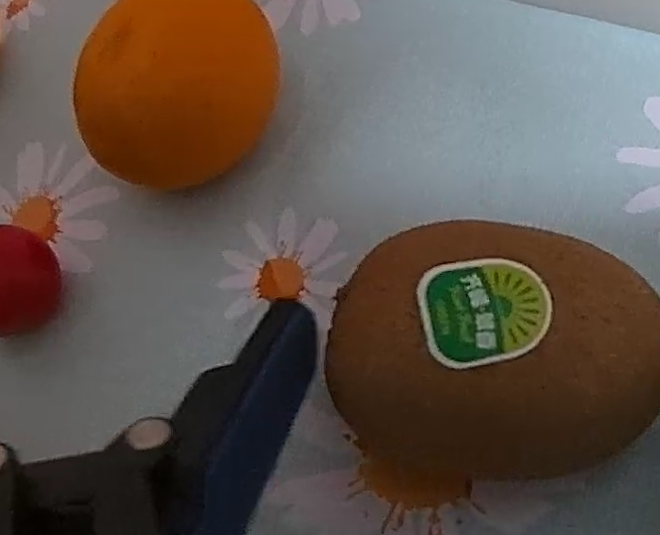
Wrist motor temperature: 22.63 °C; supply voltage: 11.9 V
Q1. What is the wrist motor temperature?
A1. 22.63 °C

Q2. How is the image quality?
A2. The image is rather dim and slightly soft, but the main objects are clear.

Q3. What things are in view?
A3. kiwi, orange fruit, round red object, gripper jaw, flower-patterned surface

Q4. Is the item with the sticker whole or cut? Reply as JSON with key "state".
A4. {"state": "whole"}

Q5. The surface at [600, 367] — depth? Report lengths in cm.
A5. 8.8cm.

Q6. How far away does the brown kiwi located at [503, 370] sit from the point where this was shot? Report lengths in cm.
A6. 9.0cm.

